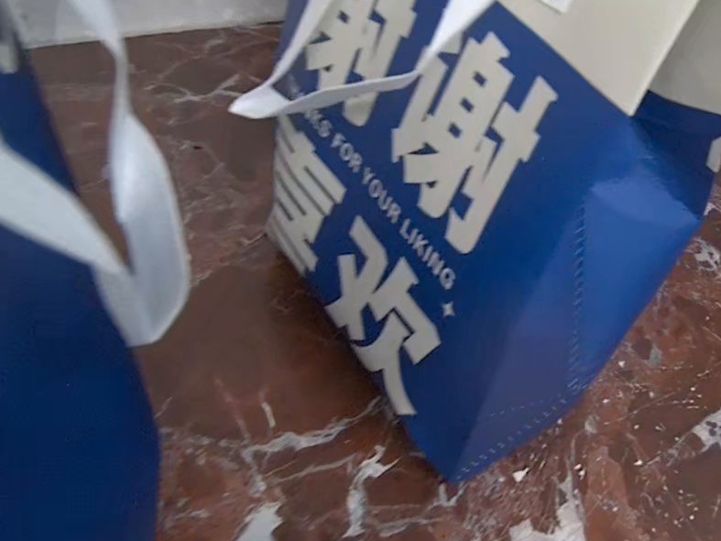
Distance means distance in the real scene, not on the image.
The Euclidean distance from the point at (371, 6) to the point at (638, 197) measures 0.130 m.
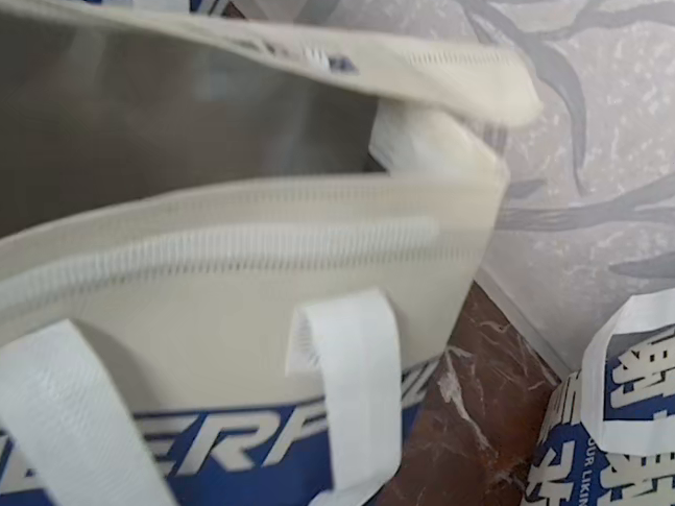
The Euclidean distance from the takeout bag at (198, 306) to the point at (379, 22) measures 0.488 m.
